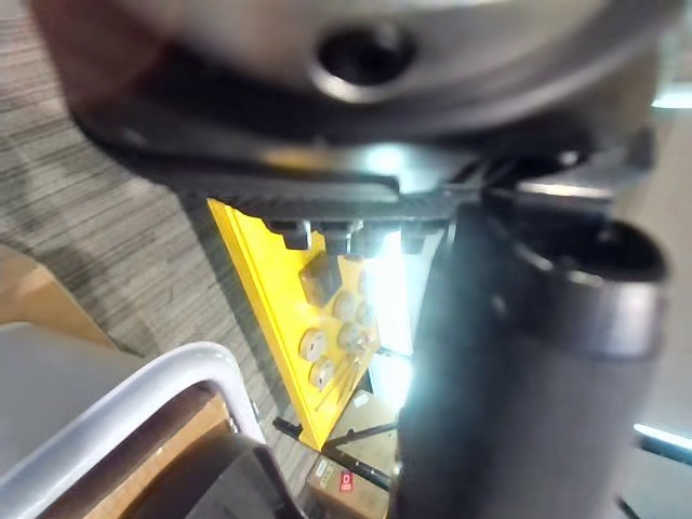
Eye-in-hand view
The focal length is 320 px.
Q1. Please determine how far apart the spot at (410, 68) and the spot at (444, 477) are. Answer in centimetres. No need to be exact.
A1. Around 7 centimetres

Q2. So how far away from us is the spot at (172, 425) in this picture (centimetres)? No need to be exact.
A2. Around 26 centimetres

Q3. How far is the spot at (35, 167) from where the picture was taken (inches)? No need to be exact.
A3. Around 22 inches

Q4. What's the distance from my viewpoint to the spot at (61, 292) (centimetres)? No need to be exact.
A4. Around 46 centimetres

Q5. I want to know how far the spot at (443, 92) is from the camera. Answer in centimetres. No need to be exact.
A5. Around 4 centimetres

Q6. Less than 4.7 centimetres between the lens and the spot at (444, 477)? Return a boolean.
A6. False

